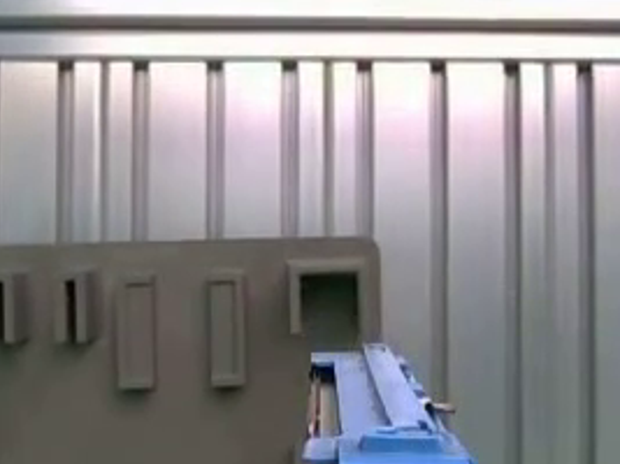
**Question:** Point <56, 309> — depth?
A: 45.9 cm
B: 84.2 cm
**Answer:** A

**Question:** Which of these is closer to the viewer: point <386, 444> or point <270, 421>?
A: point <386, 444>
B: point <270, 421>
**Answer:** A

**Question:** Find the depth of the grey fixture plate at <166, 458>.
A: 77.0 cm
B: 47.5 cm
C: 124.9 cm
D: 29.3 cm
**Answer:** B

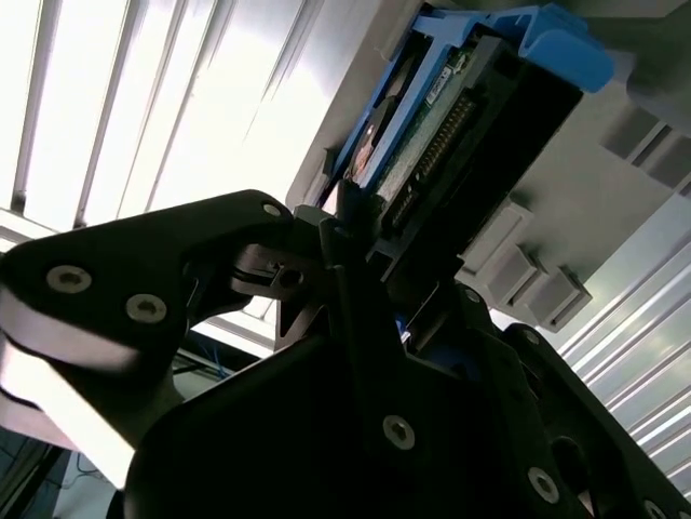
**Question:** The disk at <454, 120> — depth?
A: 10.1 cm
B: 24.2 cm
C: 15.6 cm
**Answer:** A

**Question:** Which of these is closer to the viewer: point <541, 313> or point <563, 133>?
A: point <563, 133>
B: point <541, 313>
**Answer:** A

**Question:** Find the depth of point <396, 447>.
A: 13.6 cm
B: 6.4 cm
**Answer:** B

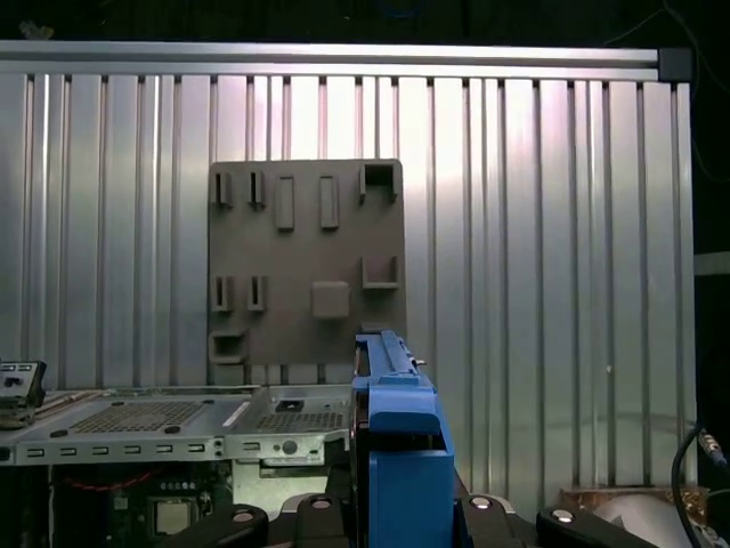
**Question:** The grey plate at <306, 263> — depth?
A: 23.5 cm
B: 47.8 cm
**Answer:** B

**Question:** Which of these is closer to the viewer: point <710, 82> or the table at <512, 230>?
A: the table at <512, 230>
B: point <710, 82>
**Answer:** A

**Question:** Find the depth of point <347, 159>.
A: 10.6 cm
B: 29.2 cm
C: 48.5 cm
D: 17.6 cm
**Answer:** C

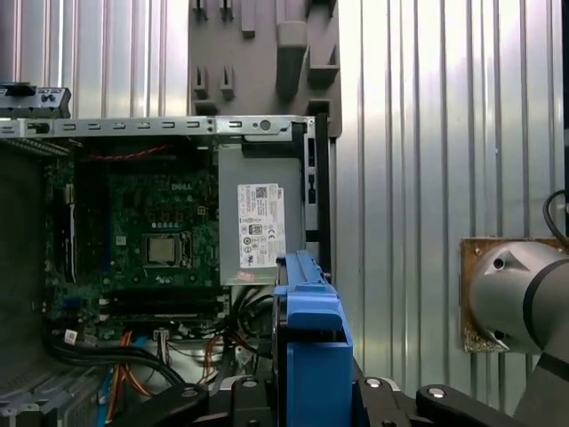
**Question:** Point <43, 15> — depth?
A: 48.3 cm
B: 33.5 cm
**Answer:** A

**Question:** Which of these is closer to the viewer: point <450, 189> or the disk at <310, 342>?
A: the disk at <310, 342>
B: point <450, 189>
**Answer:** A

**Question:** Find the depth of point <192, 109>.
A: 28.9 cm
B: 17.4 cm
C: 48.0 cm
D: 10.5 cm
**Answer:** C

